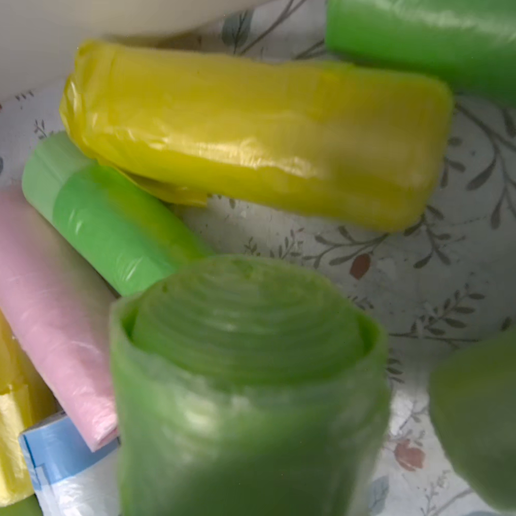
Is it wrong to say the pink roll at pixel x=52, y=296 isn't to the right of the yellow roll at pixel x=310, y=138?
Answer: no
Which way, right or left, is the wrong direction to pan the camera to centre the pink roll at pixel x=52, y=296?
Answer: right
